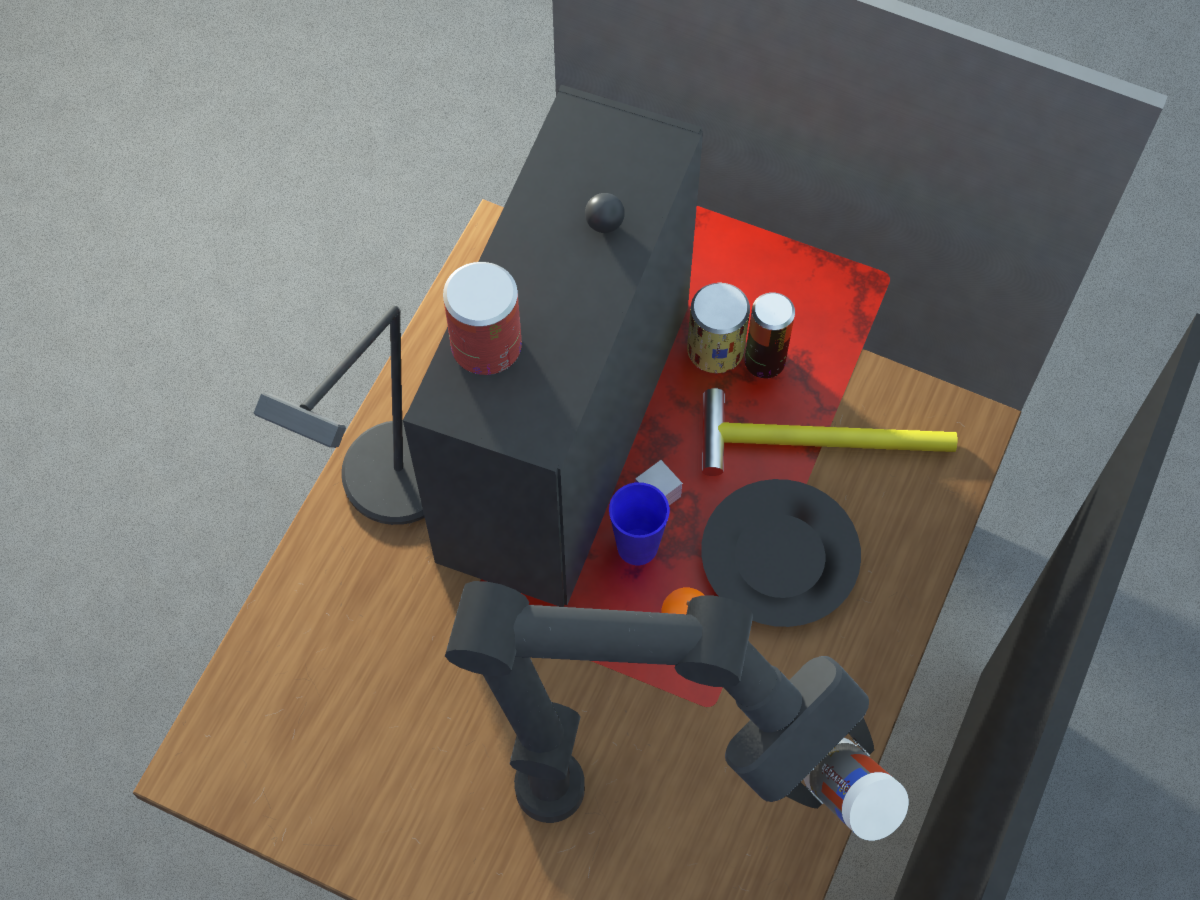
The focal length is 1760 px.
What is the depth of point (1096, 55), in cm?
361.7
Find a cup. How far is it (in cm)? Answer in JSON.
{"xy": [638, 518], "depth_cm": 214.8}
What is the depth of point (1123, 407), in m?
3.263
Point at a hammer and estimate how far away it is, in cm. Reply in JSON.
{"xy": [804, 436], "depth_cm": 220.4}
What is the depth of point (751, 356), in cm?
223.0
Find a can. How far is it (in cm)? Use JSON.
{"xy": [769, 335], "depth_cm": 216.2}
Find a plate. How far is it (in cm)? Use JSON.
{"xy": [781, 552], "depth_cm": 215.7}
